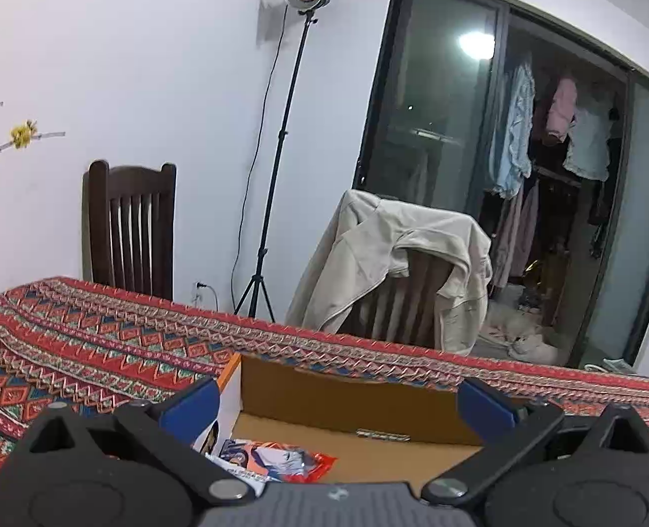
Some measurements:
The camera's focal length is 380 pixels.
[request] Roughly how much farther back than the point at (x=290, y=466) is the point at (x=445, y=31)? I need it in m. Just the number.
[reply] 1.48
[request] Is the separation between the point at (x=615, y=437) and the camera under 0.2 m?
[reply] yes
[request] From where the camera sits, does the point at (x=532, y=521) lie nearer than the point at (x=231, y=121)?
[reply] yes
[request] distance camera the point at (x=506, y=155)
I need it in m. Just the number.
[reply] 2.28
